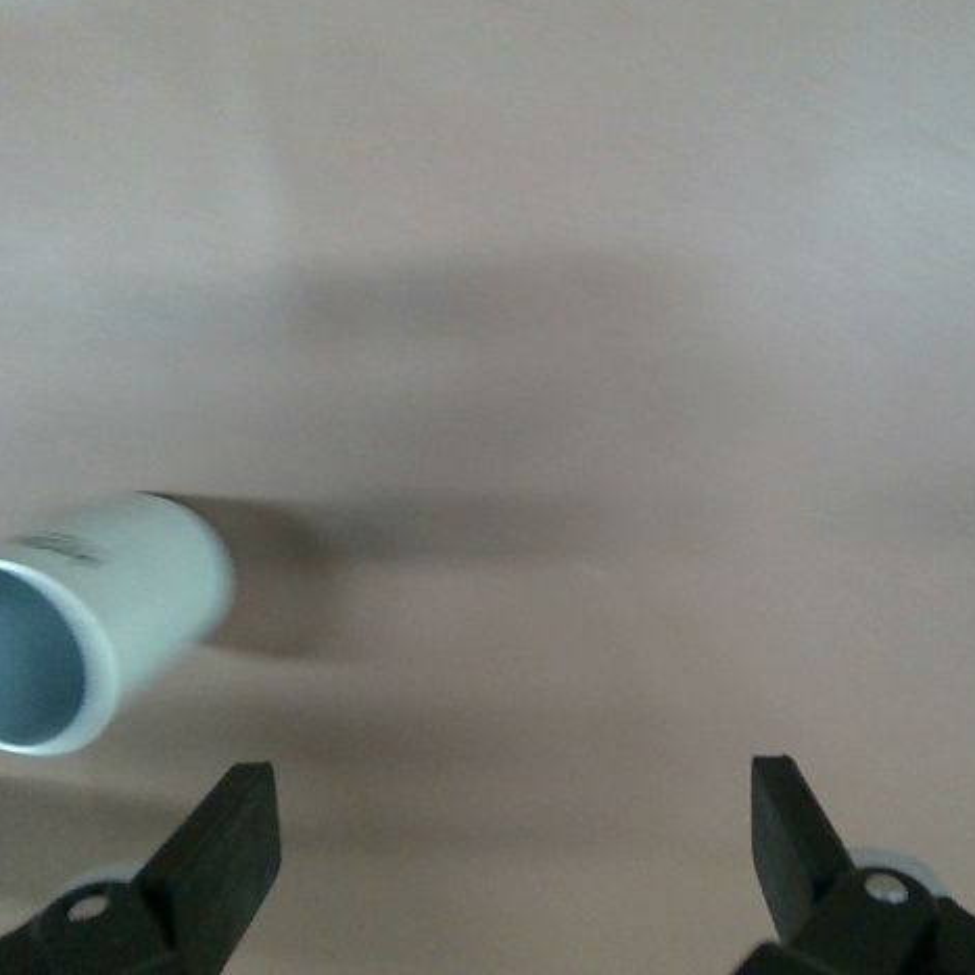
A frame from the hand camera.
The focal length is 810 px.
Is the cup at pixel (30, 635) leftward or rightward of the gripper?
left

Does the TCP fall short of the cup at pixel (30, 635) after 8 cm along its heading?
Yes.

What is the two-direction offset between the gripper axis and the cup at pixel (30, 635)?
22.0 cm left, 2.9 cm down.

